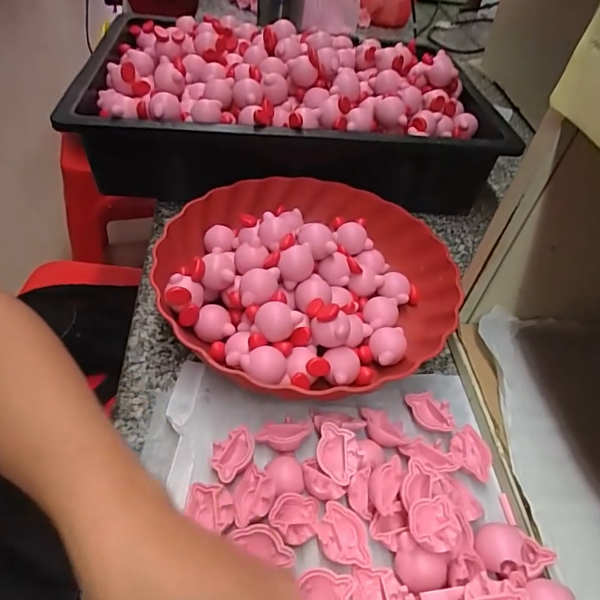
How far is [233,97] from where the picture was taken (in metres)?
0.454

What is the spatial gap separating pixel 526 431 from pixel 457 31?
1.082 metres

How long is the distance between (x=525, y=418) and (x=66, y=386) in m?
0.300

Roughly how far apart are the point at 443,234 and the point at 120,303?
43.8cm

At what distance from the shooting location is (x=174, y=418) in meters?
0.309

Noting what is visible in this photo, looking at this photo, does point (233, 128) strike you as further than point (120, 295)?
No

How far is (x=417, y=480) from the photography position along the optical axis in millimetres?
278

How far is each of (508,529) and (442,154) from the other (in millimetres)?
327

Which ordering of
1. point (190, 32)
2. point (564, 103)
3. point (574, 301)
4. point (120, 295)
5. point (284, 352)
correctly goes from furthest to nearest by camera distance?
1. point (120, 295)
2. point (190, 32)
3. point (574, 301)
4. point (284, 352)
5. point (564, 103)

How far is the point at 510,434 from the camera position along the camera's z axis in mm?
318

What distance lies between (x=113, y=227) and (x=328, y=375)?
4.481 feet

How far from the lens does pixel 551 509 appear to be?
0.280 m

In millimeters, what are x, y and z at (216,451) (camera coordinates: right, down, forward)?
(-53, 96, 294)

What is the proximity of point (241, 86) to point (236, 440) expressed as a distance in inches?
13.02

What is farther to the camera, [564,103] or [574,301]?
[574,301]

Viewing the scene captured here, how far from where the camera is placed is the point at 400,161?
17.91 inches

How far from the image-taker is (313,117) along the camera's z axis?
44.3 cm

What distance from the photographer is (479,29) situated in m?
1.137

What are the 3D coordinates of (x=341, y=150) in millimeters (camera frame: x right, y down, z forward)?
(40, -144, 446)

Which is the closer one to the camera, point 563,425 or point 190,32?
point 563,425

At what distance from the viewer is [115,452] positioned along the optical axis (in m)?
0.216

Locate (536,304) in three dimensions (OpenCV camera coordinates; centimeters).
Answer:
(18.6, 0.4, 36.4)

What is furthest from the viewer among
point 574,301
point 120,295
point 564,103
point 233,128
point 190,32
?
point 120,295
